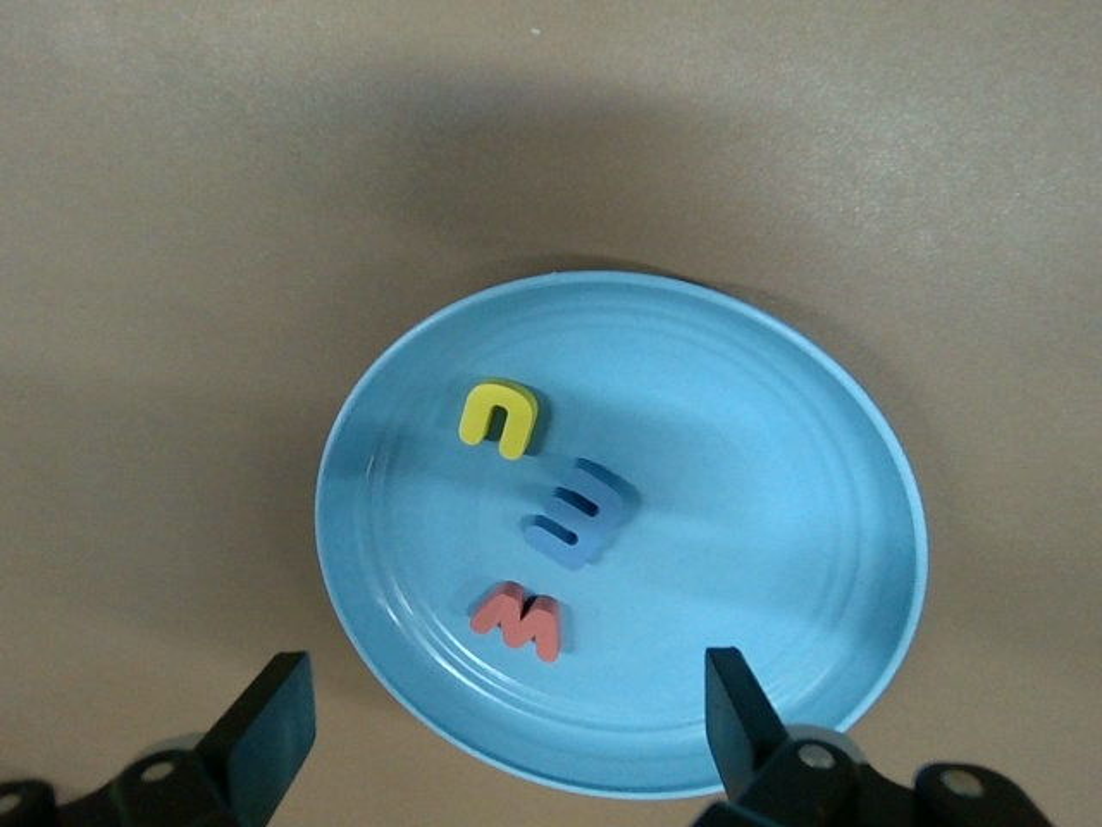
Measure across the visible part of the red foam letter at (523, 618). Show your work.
True size ≈ 3.2 cm
Edge pixels: (481, 602), (561, 634)
Size in the image = √((561 − 481)² + (634 − 602)²) = 86 px
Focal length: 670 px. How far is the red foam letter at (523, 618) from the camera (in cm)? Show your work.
Distance from the camera = focal length × true size / size in the image = 670 × 3.2 / 86 = 24.9 cm
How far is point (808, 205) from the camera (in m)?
0.189
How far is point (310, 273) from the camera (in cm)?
22.5
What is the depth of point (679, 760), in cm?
24.8
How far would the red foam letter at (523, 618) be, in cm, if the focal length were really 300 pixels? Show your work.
Distance from the camera = focal length × true size / size in the image = 300 × 3.2 / 86 = 11.2 cm
